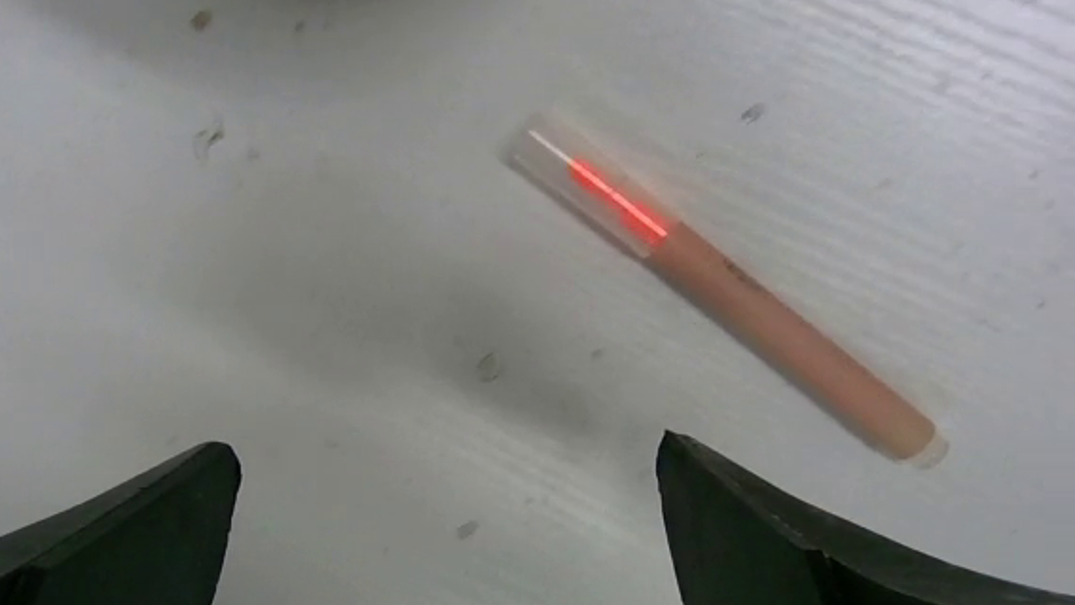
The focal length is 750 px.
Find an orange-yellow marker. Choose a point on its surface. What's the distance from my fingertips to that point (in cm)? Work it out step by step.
Where the fingertips would meet: pixel (445, 455), depth: about 14.9 cm
Orange-yellow marker: pixel (550, 152), depth: about 17.1 cm
Ahead = object depth - fingertip depth = 17.1 - 14.9 = 2.2 cm
Right of the fingertips: about 2.3 cm
Down from the fingertips: about -6.6 cm
Straight-line distance = sqrt(ahead^2 + right^2 + down^2) = sqrt(2.2^2 + 2.3^2 + (-6.6)^2) = 7.3 cm
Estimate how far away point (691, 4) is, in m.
0.158
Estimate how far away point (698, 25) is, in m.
0.159
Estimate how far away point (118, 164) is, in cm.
18.8
